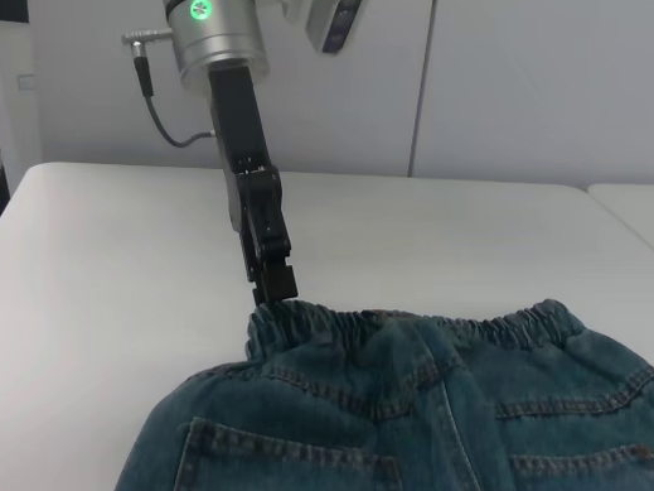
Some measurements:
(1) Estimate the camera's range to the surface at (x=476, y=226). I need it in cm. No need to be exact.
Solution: 71
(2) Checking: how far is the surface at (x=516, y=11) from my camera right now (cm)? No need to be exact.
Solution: 74
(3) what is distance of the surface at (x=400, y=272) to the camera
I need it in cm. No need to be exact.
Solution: 61
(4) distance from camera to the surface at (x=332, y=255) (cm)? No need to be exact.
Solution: 63
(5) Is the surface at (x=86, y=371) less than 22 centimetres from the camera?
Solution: no
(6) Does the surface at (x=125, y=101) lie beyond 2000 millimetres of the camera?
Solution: no
